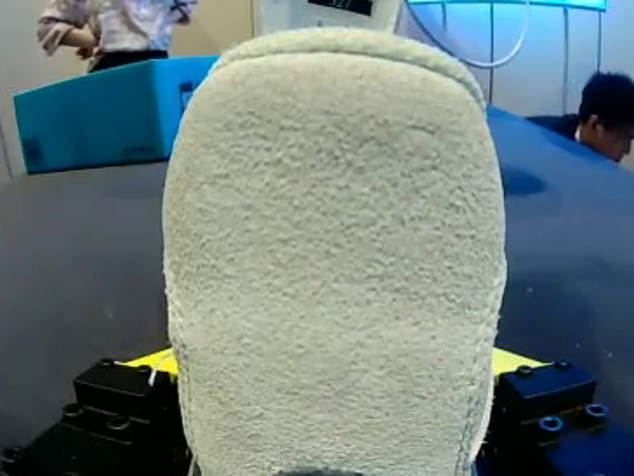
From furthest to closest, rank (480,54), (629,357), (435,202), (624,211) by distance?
(480,54)
(624,211)
(629,357)
(435,202)

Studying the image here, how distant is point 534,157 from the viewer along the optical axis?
1.362ft

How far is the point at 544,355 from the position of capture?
0.142m

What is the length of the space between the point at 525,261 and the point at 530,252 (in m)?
0.014

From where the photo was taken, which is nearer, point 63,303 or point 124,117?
point 63,303

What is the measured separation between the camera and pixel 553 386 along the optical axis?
6.1 cm

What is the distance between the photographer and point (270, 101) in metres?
0.049

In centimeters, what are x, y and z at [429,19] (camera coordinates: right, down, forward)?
(64.8, -125.5, 178.7)

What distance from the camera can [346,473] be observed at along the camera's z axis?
48 millimetres

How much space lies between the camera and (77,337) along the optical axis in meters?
0.167

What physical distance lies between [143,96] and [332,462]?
19.57 inches

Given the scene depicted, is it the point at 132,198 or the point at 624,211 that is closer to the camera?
the point at 624,211

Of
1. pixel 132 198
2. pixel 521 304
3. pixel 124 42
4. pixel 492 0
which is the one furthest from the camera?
pixel 492 0

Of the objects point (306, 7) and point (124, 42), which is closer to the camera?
point (306, 7)

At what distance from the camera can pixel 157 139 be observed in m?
0.460

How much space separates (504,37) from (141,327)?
2337 millimetres

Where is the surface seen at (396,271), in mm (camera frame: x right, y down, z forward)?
(11, 5, 50)

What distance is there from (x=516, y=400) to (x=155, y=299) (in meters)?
0.193

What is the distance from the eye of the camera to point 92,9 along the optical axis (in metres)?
0.939

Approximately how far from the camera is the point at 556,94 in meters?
1.750

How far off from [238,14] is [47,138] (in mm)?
2195

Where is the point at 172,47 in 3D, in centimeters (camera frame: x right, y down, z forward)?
(-112.4, -141.5, 237.6)

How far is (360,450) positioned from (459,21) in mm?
2341
